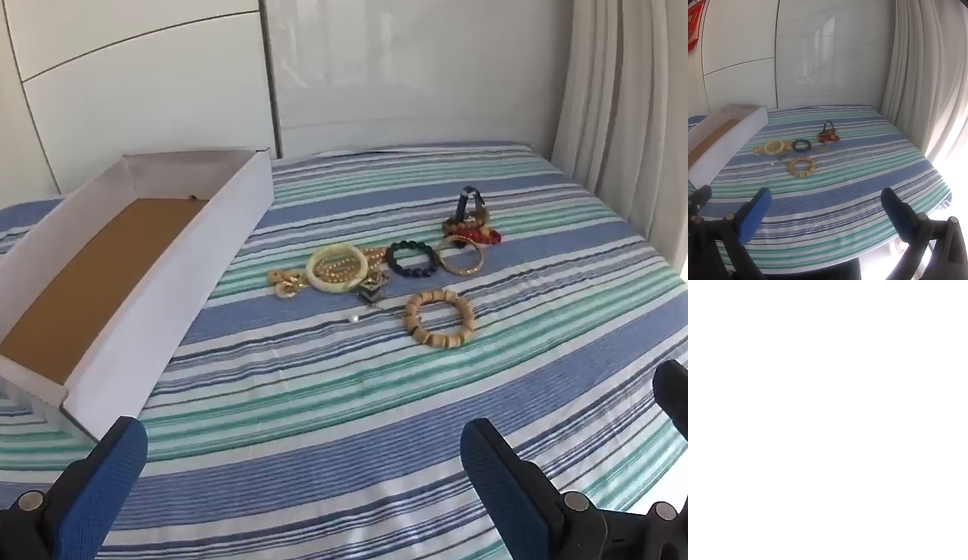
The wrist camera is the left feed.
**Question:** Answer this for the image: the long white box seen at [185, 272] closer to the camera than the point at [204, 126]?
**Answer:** yes

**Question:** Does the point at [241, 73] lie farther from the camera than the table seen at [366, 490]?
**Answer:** yes

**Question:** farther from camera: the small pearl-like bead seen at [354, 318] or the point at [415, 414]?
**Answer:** the small pearl-like bead seen at [354, 318]

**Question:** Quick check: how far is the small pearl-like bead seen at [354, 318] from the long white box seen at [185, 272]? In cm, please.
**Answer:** about 19.6 centimeters

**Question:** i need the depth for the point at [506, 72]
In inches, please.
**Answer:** about 29.6 inches

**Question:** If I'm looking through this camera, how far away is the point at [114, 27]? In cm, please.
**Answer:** about 47.9 centimeters

